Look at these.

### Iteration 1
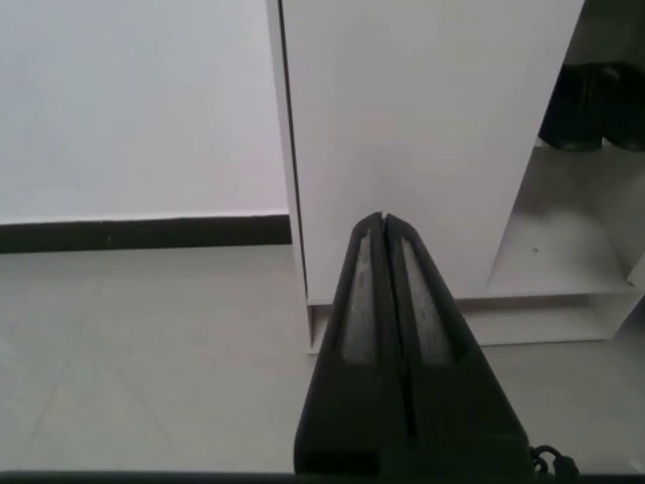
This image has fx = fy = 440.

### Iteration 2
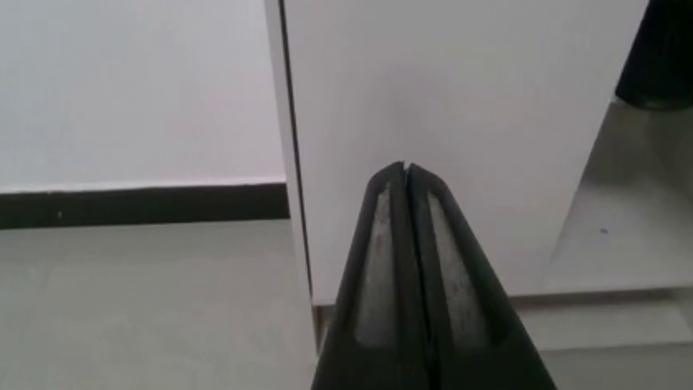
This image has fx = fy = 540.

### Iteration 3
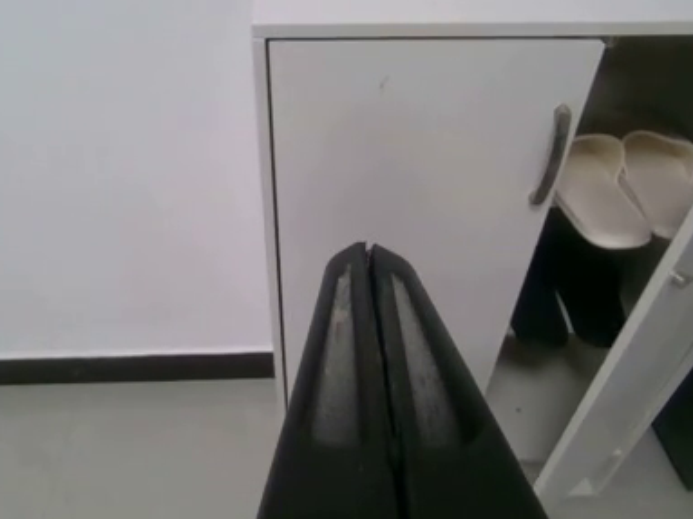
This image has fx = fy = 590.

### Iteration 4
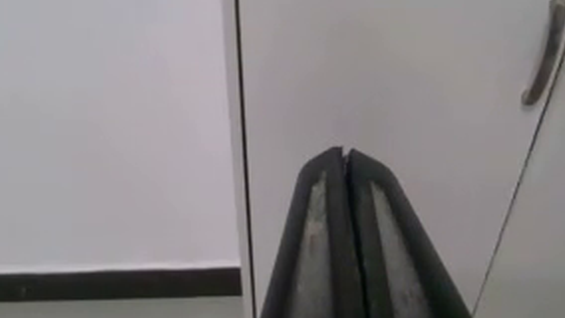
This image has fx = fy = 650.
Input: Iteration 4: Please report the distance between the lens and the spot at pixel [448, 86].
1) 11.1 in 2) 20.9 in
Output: 2)
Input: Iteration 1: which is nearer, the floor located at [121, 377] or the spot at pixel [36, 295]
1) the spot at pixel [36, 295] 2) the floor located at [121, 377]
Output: 2)
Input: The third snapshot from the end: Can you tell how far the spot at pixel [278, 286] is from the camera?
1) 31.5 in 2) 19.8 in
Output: 1)
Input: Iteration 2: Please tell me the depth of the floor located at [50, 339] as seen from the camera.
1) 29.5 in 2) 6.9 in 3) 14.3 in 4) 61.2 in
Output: 1)
